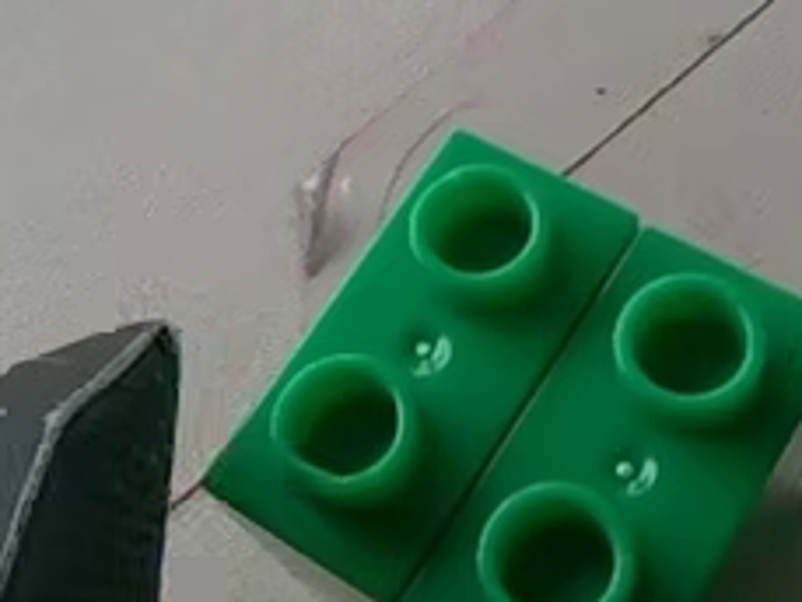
what length is the green cube seen at [390, 407]
Answer in cm. -> Around 3.3 cm.
Measure the width of the green cube seen at [390, 407] from the image. Answer in cm. -> Around 1.6 cm.
Say the depth of the green cube seen at [390, 407]. Answer in cm. -> Around 9.6 cm.
